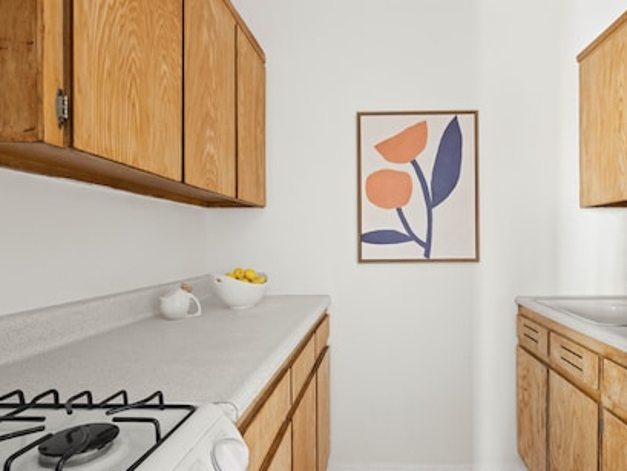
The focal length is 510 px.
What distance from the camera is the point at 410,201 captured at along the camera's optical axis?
9.09 ft

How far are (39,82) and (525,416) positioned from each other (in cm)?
250

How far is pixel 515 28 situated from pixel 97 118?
237 centimetres

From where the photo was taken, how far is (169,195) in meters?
2.32

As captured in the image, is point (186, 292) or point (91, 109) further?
point (186, 292)

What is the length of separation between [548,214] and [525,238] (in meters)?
0.19

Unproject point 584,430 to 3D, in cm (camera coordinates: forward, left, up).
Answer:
(181, -101, -73)

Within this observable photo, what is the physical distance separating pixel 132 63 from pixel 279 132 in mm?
1553

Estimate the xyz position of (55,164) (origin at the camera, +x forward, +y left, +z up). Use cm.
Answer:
(144, 66, 18)

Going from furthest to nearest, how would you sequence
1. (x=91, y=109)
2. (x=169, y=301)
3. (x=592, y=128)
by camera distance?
(x=592, y=128)
(x=169, y=301)
(x=91, y=109)

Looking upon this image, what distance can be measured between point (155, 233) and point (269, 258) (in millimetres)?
732

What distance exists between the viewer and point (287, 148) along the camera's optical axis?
2.87m

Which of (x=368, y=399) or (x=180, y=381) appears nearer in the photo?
(x=180, y=381)

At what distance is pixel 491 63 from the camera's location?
8.93ft

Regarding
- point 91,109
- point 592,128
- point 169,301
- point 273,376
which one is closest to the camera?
point 91,109

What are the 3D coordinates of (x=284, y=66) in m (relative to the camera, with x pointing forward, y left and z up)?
(2.87, 0.15, 0.93)

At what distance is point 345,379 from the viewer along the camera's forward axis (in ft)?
9.29

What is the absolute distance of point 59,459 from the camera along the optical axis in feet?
2.47

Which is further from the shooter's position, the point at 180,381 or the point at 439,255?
the point at 439,255

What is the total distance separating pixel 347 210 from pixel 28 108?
1.95m

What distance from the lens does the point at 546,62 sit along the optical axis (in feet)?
8.79

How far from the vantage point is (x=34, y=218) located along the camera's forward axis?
153 cm

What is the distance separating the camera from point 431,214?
276cm
